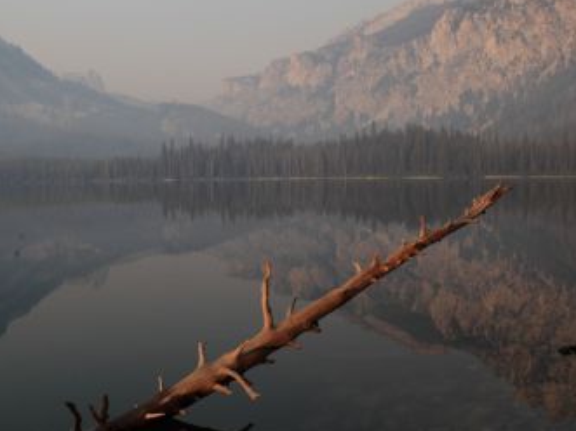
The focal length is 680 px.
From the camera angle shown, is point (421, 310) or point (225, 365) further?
point (421, 310)

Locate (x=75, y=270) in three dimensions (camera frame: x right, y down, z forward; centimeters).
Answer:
(-1509, 390, 4782)

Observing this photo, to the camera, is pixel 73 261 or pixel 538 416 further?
pixel 73 261

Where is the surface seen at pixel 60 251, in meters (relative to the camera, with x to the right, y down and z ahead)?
(-20.31, 3.19, 59.95)

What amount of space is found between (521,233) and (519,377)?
1613 inches

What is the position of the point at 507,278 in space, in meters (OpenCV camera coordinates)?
(11.76, 3.43, 36.77)

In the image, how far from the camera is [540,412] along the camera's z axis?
16231 millimetres

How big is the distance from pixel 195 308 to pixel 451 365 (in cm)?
1422

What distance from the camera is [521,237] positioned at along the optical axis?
55382 mm

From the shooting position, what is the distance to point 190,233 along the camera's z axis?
72778mm

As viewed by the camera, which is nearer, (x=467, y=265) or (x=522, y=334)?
(x=522, y=334)

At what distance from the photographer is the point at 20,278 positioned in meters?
44.7

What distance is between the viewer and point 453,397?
1792 centimetres

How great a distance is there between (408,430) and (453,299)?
681 inches

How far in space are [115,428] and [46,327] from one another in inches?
594

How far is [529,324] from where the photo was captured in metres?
26.1

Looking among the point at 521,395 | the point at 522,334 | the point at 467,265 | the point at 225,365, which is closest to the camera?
the point at 225,365

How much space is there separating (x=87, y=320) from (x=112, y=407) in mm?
12862

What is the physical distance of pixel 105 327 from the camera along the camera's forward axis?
2813 centimetres

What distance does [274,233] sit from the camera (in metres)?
69.6

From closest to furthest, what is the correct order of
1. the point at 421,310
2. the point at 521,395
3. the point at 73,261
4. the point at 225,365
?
the point at 225,365
the point at 521,395
the point at 421,310
the point at 73,261

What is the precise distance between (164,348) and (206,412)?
309 inches

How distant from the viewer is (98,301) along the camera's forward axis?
35064 millimetres
